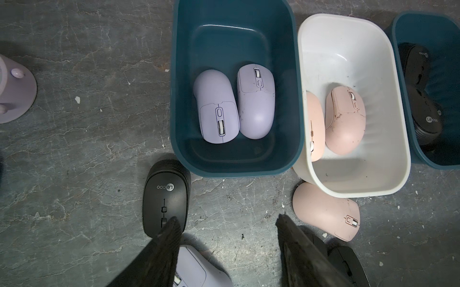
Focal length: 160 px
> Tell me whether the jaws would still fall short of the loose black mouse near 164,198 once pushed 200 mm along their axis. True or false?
False.
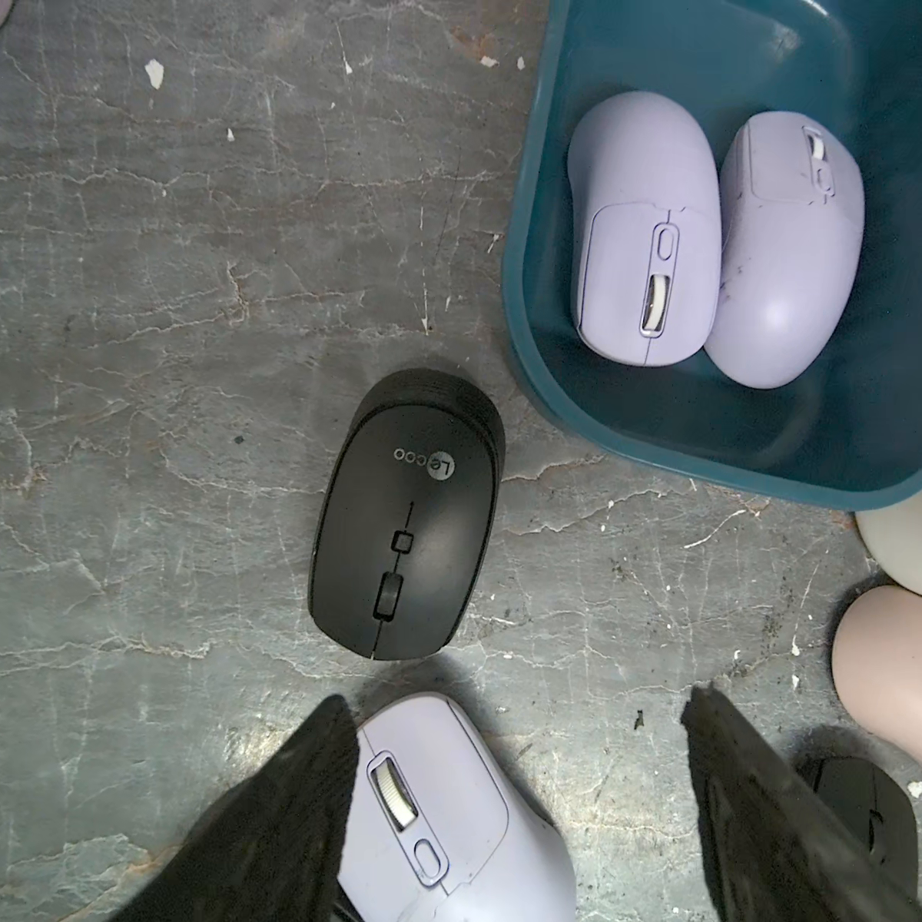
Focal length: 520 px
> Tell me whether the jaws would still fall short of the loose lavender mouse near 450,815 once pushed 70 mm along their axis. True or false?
False.
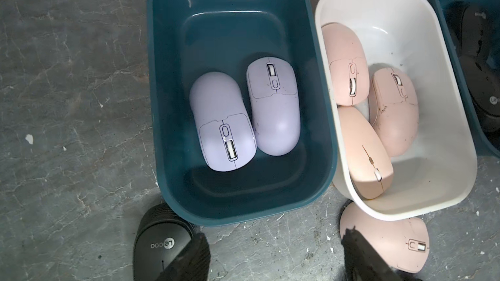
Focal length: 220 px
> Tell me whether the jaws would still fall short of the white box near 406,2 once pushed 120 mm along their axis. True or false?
True.
